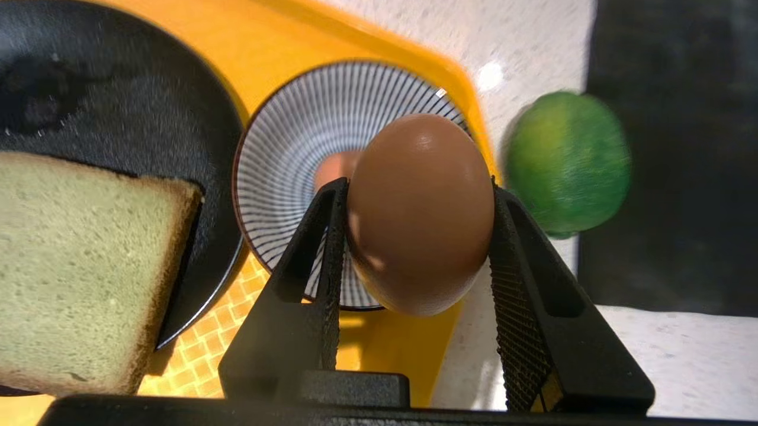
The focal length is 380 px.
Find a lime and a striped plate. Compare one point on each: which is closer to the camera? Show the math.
Lime: at (569, 161), depth: about 20.6 cm
Striped plate: at (320, 119), depth: about 18.5 cm
Compare the depths: 18.5 < 20.6
Answer: striped plate
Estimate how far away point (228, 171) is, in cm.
20.7
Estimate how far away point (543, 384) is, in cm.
7.1
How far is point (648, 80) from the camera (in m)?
0.287
